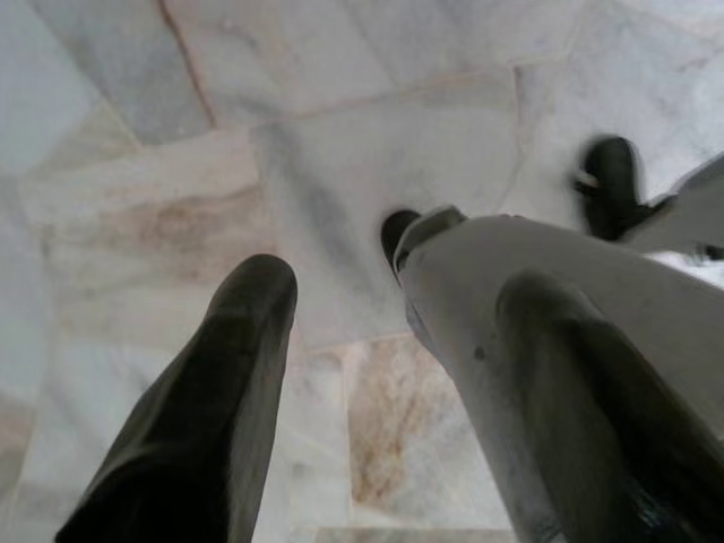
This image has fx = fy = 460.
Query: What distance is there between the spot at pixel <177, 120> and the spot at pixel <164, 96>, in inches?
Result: About 1.3 in
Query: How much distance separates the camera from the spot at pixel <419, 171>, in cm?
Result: About 59.6 cm
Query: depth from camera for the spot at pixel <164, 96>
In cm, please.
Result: About 59.5 cm
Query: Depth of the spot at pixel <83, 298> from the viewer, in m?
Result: About 0.654 m
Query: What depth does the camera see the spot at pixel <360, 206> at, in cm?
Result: About 61.0 cm
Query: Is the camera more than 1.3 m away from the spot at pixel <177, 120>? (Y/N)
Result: N
